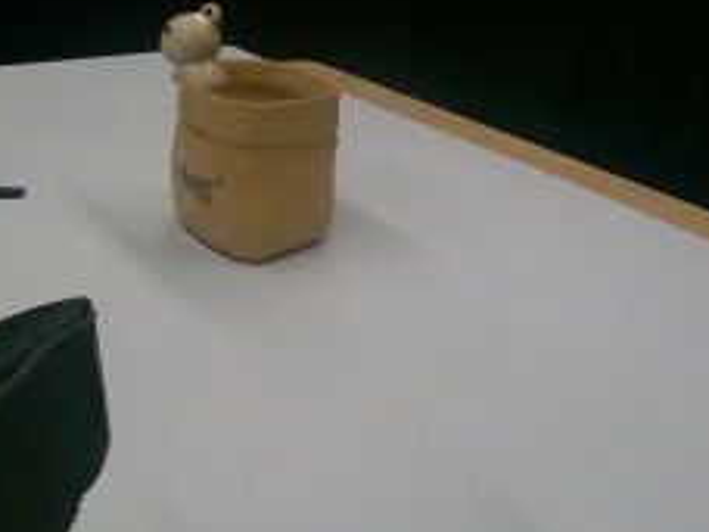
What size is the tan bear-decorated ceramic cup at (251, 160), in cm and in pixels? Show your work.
Actual size ~ 7.6 cm
Endpoints: (172, 154), (333, 167)
Size in pixels = sqrt((333 - 172)**2 + (167 - 154)**2) = 162 px
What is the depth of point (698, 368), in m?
0.28
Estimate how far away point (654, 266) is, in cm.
36.5
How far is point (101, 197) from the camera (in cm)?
36.9
